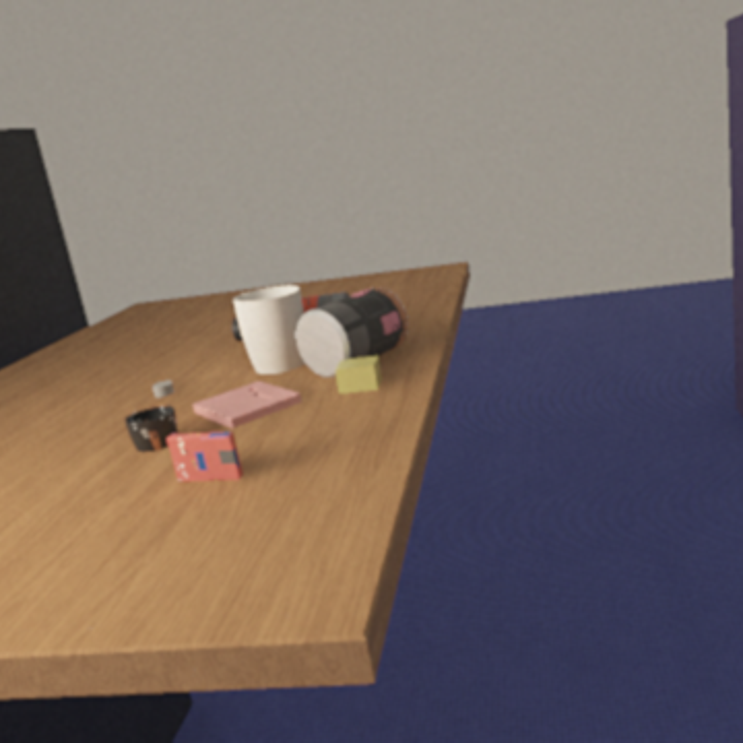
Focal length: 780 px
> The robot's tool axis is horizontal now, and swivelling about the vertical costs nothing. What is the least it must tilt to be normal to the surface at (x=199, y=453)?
Approximately 0 degrees
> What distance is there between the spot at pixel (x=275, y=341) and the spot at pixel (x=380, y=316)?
Approximately 4.8 inches
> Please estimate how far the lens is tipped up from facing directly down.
Approximately 74 degrees
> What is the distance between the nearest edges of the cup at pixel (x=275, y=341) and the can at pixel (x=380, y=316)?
Approximately 0.9 inches
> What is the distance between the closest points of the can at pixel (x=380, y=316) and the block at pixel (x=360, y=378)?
Approximately 0.3 inches
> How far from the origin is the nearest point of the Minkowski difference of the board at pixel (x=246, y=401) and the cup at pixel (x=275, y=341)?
Approximately 2.0 inches
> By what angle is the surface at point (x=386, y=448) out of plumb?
Approximately 90 degrees
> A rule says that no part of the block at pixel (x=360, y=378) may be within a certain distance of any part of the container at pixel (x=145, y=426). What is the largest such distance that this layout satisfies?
Approximately 6.1 inches
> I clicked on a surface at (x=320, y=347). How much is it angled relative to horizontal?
Approximately 90 degrees
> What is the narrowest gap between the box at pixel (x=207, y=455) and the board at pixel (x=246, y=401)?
Approximately 4.1 inches
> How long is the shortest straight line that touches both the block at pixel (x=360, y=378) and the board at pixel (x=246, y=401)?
Approximately 1.5 inches
